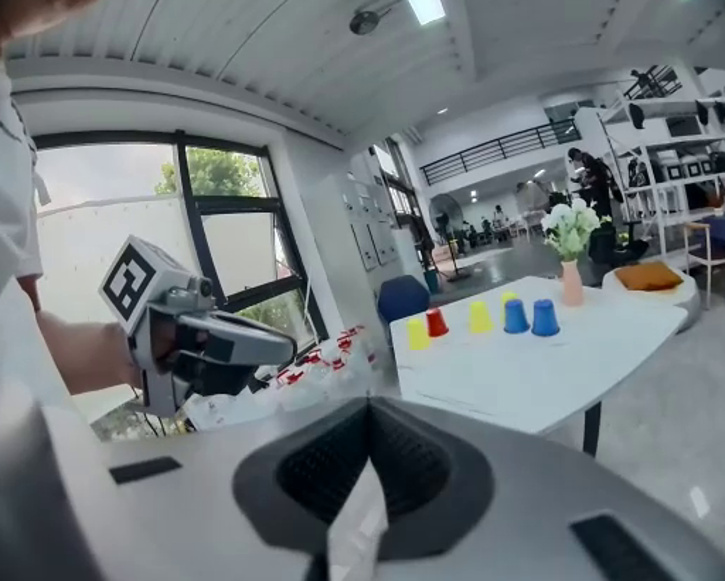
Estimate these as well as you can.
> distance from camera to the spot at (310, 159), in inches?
Around 86.2 in.
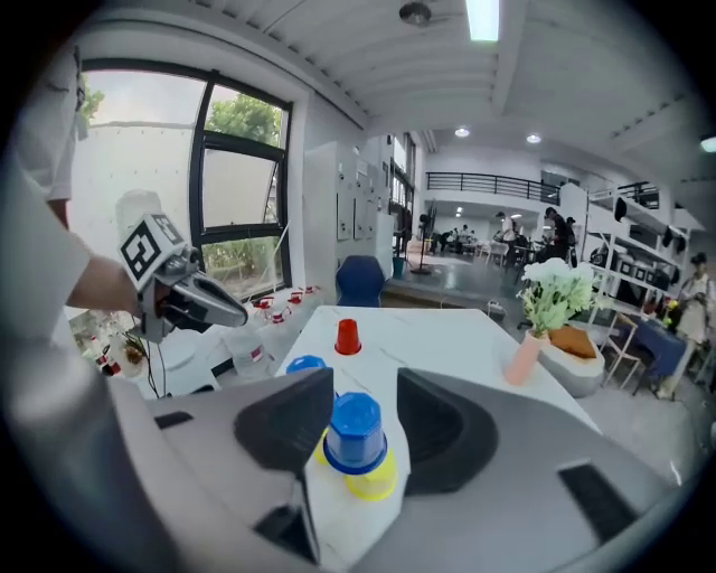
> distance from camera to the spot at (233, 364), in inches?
Around 43.4 in.
